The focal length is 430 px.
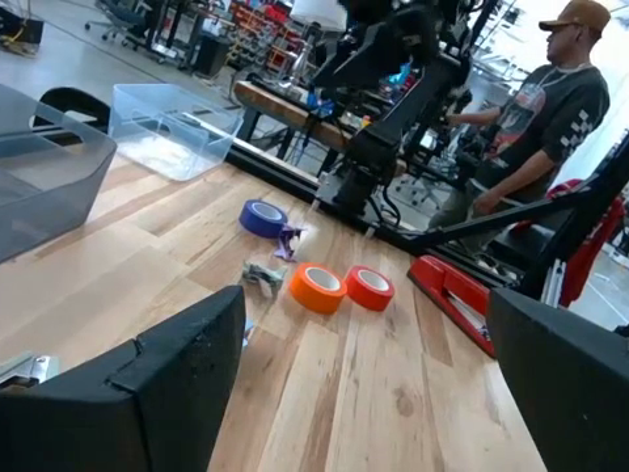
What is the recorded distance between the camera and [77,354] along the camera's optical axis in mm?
287

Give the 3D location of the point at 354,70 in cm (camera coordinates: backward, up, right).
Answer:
(-48.6, 19.0, 4.6)

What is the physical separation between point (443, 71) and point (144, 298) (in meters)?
0.588

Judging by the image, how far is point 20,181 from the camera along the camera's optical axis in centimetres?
43.6

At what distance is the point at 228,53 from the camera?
4.445m

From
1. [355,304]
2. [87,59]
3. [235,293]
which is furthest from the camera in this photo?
[87,59]

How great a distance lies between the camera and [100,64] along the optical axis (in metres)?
4.185

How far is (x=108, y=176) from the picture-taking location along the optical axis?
52.5 centimetres

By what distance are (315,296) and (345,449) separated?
17.3 centimetres

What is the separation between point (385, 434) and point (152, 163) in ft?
1.522

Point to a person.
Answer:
(558,97)

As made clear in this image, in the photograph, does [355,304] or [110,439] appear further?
[355,304]

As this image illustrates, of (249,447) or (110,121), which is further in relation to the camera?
(110,121)

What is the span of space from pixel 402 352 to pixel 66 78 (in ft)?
13.055

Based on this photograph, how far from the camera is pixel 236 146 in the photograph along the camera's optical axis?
0.816 m

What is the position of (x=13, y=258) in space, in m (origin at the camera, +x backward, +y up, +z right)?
(-0.336, -0.018, -0.234)

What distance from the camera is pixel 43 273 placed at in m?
0.339

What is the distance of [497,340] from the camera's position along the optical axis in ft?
0.329
